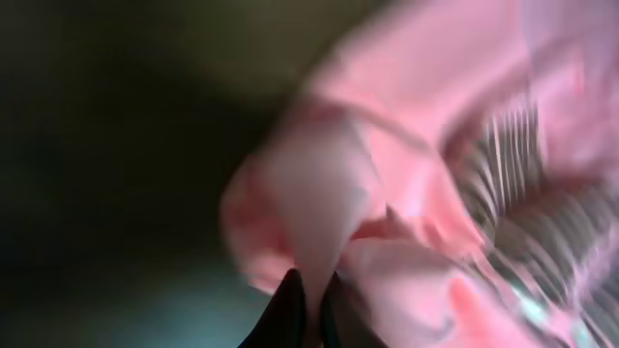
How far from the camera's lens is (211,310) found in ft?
0.45

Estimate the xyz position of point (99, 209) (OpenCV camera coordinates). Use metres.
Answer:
(-0.091, 0.015, 0.133)

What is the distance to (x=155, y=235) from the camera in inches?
5.40

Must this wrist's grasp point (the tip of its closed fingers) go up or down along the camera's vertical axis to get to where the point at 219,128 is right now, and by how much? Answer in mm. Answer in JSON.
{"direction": "up", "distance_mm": 58}

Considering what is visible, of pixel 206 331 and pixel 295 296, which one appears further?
pixel 206 331

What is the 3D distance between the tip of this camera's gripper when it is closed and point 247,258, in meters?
0.06

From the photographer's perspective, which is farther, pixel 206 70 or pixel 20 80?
pixel 206 70

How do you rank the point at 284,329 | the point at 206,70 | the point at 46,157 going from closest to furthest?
the point at 284,329 < the point at 46,157 < the point at 206,70

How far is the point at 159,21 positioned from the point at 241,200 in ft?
0.33

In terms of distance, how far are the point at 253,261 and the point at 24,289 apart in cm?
8.7

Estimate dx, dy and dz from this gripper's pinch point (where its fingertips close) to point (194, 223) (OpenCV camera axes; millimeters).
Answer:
(-53, -11, 49)

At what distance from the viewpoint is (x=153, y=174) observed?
5.68 inches

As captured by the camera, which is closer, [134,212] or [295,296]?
[295,296]

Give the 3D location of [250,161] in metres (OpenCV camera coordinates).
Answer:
(-0.031, -0.007, 0.160)

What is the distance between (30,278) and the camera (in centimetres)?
12.0

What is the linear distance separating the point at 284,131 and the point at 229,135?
0.094ft

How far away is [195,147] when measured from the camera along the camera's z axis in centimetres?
15.4

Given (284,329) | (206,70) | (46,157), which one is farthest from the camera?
(206,70)

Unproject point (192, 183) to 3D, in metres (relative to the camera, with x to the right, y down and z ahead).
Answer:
(-0.057, 0.004, 0.150)

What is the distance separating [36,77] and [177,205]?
0.08 meters

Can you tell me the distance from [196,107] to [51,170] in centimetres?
6.6

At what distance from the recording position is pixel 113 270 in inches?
5.11

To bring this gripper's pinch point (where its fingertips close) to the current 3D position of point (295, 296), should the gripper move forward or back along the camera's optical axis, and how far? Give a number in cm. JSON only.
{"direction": "back", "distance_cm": 2.0}

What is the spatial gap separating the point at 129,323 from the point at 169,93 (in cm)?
10.5

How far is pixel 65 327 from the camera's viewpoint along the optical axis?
0.400 feet

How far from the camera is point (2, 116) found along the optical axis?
0.410ft

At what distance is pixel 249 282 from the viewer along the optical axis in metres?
0.15
